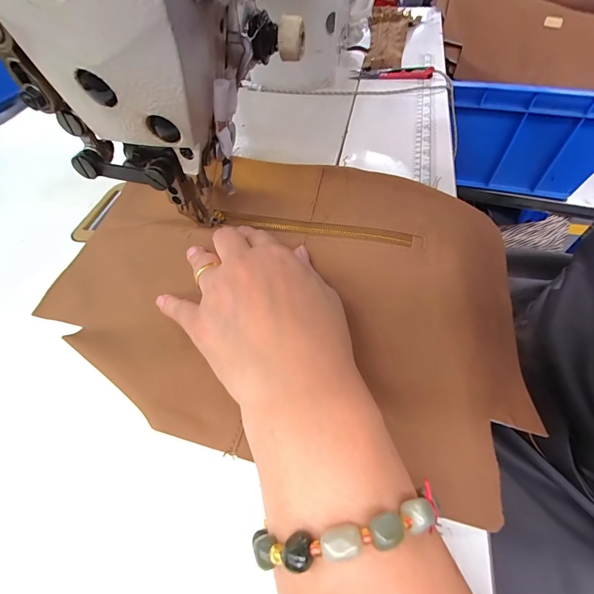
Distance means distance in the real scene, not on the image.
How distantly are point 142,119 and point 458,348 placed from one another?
22.7 centimetres

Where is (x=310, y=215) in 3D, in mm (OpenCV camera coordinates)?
(11, -68, 260)

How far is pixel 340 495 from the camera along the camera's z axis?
10.5 centimetres

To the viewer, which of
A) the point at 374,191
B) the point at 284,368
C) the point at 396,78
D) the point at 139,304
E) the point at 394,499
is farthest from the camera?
the point at 396,78

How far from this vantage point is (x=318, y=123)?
1.205 feet

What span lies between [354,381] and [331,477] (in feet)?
0.141

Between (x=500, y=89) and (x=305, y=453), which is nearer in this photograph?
(x=305, y=453)

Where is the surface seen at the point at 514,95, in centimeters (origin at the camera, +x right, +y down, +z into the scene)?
(37.2, -34.4, 53.6)

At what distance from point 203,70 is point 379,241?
0.158 metres

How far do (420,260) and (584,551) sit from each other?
25.8cm

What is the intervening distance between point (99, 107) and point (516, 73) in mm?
708

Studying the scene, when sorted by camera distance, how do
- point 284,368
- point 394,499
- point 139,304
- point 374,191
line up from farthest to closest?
point 374,191 > point 139,304 > point 284,368 > point 394,499

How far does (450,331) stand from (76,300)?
26.5 cm

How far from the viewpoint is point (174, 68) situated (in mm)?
136

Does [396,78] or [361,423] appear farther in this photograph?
[396,78]

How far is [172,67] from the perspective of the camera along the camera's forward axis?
0.136 m

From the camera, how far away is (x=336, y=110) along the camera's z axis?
0.384 m

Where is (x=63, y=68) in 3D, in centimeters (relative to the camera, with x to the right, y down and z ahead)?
(-10.8, -10.5, 14.5)

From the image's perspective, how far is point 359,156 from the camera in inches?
12.81

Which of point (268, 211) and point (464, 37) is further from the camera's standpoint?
point (464, 37)

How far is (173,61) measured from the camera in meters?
0.134

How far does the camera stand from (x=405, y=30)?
0.490 metres

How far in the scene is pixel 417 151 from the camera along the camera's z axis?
324 mm
